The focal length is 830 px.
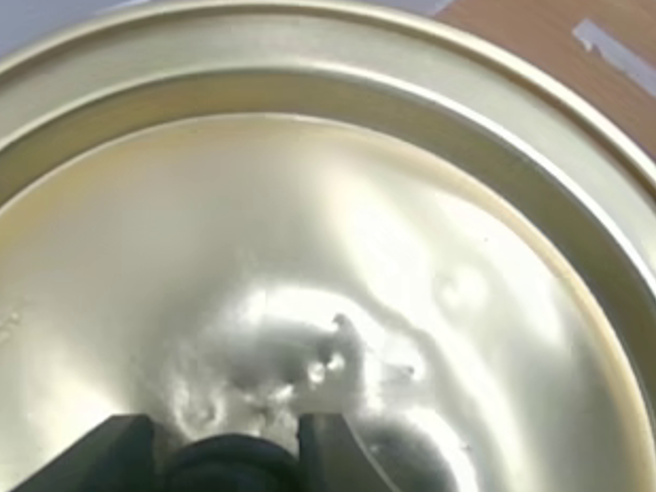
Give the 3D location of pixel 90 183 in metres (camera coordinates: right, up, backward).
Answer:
(-0.043, 0.011, -0.148)

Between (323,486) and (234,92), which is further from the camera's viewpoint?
(234,92)

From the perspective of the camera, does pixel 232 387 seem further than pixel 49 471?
Yes

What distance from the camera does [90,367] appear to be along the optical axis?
0.475 ft

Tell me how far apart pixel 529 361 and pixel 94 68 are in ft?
0.296

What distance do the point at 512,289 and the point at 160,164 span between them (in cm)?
6.6

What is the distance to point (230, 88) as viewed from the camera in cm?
14.4

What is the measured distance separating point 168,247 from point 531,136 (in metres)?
0.065

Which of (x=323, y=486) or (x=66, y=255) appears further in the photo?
(x=66, y=255)

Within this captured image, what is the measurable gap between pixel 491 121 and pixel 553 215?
0.019 metres

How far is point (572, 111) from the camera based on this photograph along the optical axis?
136 millimetres

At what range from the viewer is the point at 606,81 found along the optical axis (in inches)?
15.64

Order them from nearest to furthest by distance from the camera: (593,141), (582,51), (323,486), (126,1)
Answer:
(323,486) < (593,141) < (126,1) < (582,51)

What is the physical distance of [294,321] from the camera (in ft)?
0.475

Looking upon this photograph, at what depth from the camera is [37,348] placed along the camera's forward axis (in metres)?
0.146

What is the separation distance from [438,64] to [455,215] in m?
0.026

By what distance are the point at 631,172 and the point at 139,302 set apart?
0.086 m

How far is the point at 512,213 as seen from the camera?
0.143 meters

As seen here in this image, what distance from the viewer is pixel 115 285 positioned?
0.146 meters

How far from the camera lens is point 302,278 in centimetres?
14.6

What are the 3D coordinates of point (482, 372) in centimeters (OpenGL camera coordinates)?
(2.6, -2.2, -14.2)

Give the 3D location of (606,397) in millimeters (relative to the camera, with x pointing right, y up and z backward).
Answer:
(47, -26, -139)

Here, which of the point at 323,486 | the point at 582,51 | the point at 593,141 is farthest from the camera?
the point at 582,51
